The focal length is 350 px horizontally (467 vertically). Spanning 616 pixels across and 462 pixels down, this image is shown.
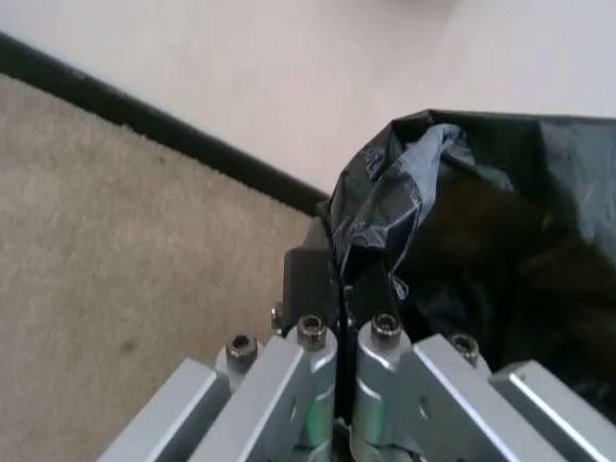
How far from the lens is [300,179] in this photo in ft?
2.261

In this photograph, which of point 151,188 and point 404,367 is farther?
point 151,188

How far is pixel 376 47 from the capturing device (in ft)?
1.804

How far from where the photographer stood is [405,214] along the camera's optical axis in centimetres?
11.6

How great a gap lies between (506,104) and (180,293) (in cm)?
58.5

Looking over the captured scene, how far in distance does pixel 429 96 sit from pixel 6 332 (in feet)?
2.112

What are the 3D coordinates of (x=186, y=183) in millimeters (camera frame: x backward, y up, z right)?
(-615, 63, -218)

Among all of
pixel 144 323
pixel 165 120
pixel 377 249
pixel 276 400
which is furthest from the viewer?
pixel 165 120

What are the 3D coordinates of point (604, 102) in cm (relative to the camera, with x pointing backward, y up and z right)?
(-59.8, 16.2, 50.0)

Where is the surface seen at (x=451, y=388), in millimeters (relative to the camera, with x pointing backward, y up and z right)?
(-69, -24, 29)

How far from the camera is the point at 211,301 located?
1.711ft

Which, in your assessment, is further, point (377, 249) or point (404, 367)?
point (377, 249)

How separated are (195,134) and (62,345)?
0.338 metres

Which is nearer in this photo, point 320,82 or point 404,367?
point 404,367

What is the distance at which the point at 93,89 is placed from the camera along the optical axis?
1.876 ft

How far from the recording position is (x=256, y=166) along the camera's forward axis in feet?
2.182

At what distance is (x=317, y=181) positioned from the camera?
69.1 cm

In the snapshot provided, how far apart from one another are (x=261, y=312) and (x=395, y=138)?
460 mm

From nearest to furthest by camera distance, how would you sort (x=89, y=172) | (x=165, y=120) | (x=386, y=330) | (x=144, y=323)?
1. (x=386, y=330)
2. (x=144, y=323)
3. (x=89, y=172)
4. (x=165, y=120)

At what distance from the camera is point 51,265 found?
0.434 meters

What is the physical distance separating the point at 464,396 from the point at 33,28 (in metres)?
0.698

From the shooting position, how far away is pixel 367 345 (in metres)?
0.089

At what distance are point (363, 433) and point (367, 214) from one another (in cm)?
5.1
